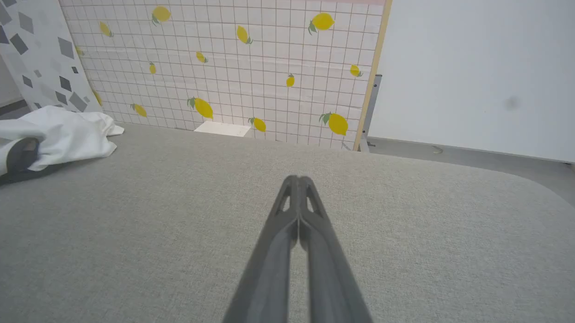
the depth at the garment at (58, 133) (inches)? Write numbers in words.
Thirteen inches
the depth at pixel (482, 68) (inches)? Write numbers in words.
Thirty-four inches
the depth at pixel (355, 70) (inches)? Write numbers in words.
Thirty-two inches
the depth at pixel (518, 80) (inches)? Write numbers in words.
Thirty-four inches
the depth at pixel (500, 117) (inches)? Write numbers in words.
Thirty-eight inches
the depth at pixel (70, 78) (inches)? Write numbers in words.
Forty-two inches
